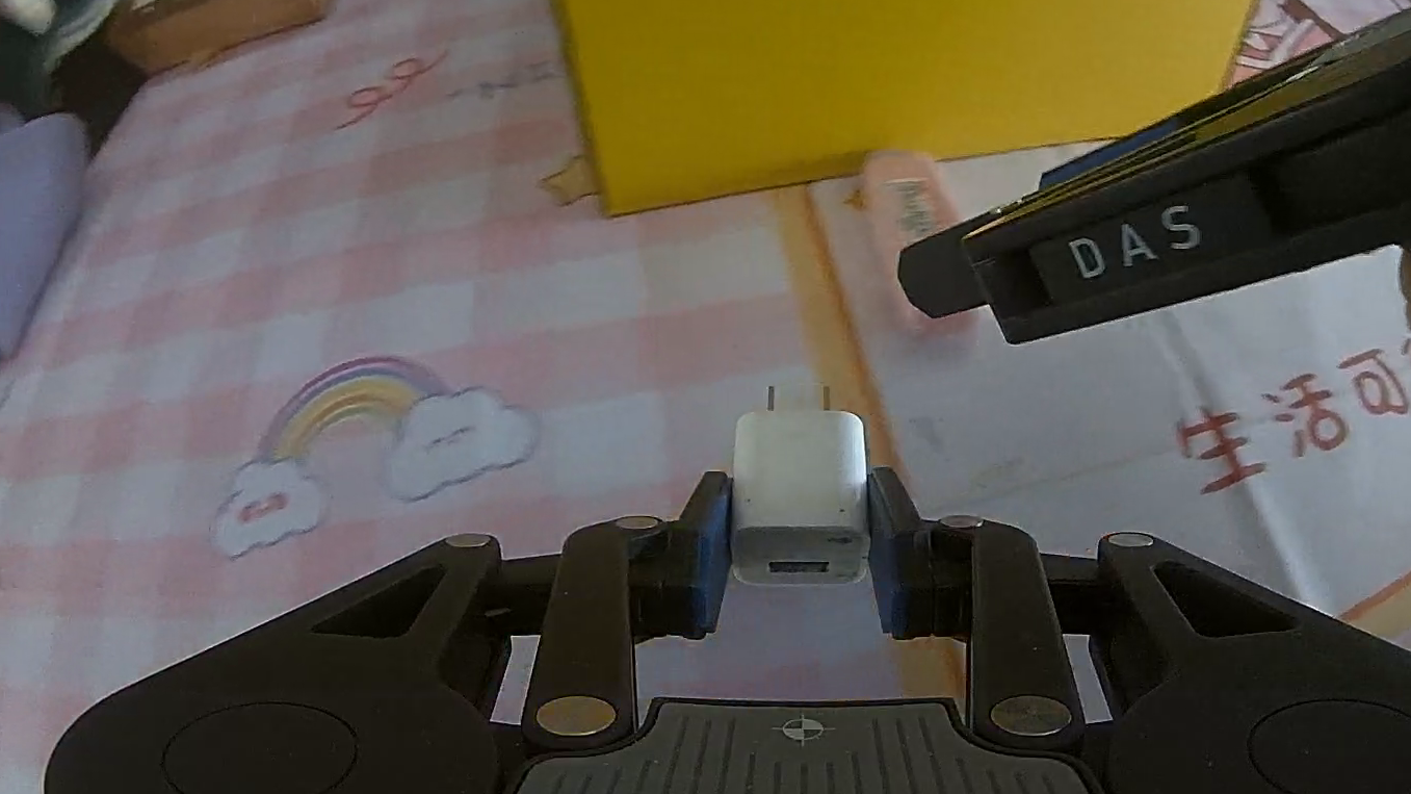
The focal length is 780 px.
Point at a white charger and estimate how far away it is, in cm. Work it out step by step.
Pixel: (800, 500)
Edge pixels: (732, 485), (867, 485)
Span in pixels = 867 − 732 = 135 px
Actual span ≈ 2.5 cm
Distance = focal length × actual span ÷ span in pixels = 780 × 2.5 ÷ 135 = 14.4 cm
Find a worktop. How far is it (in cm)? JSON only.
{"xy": [285, 250], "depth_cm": 23.8}
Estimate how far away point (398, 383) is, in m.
0.20
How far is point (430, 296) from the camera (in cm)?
22.5
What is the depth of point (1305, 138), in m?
0.08
